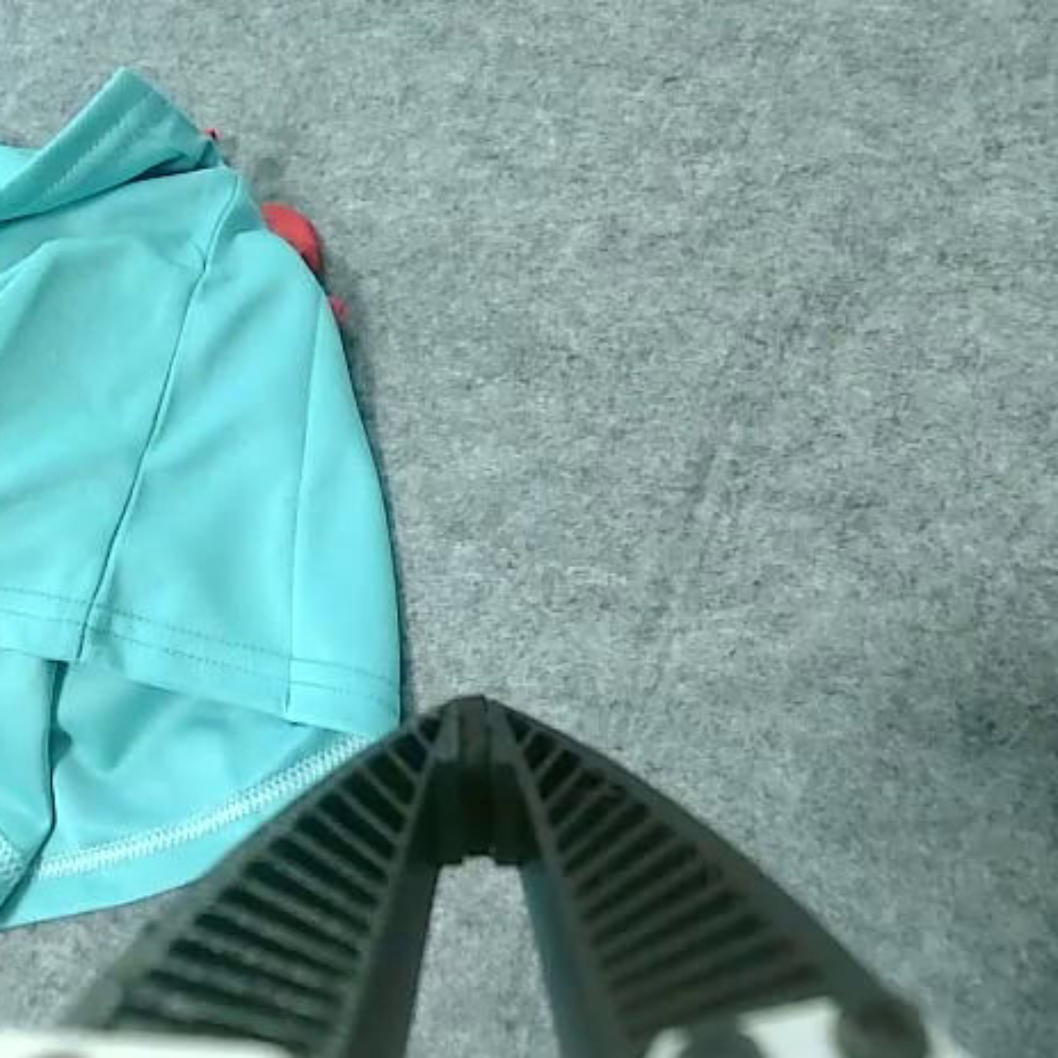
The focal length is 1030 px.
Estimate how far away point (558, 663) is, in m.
0.28
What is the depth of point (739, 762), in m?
0.26
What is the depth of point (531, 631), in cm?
28.9
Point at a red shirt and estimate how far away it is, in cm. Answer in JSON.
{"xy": [293, 234], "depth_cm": 34.1}
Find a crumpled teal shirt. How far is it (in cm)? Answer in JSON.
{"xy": [94, 506], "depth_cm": 30.0}
